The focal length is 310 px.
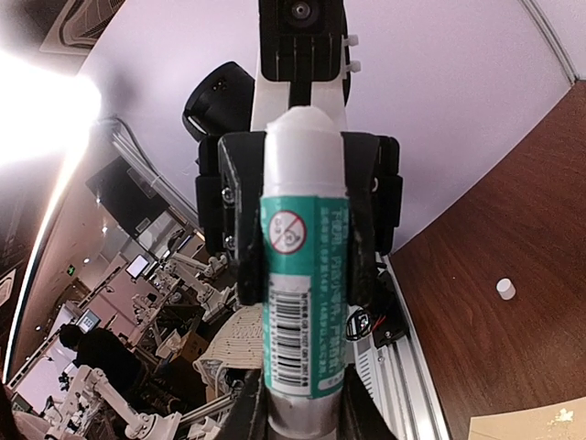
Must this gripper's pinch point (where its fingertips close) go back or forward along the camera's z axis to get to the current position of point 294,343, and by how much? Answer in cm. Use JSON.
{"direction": "back", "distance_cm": 2.0}

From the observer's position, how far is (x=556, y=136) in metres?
0.48

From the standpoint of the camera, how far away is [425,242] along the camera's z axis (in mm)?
642

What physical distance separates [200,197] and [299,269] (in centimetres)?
9.5

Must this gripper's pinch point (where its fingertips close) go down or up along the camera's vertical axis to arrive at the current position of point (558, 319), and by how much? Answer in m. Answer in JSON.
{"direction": "down", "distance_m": 0.072}

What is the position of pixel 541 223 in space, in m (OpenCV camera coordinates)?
(0.403, 0.008, 0.403)

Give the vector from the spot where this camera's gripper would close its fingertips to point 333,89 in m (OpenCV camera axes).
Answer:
(0.016, -0.117, 0.050)

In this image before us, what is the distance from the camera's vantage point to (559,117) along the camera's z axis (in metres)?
0.51

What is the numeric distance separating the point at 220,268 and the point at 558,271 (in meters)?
1.25

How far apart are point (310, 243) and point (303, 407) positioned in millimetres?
44

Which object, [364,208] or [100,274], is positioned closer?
[364,208]

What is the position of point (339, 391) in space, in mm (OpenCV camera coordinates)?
(12, 48, 76)

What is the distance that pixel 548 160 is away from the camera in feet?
1.53

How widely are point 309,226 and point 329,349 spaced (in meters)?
0.03

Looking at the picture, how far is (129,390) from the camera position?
204.6 cm

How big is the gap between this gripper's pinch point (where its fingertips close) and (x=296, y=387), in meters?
0.02

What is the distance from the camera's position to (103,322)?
9.821 feet

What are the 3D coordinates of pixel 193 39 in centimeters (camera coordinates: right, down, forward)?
(-23.6, -40.5, 60.1)

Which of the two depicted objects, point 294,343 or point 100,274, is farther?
point 100,274

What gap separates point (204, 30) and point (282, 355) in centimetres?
72.1

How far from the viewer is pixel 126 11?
1.870 ft

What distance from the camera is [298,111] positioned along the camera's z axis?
2.87 inches

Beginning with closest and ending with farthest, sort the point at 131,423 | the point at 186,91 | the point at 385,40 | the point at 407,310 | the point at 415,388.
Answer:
the point at 415,388
the point at 407,310
the point at 385,40
the point at 186,91
the point at 131,423

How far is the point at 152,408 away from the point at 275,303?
3075 millimetres

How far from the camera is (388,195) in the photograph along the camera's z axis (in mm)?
151

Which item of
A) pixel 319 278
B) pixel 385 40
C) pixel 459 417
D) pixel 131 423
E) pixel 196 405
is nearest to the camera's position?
pixel 319 278
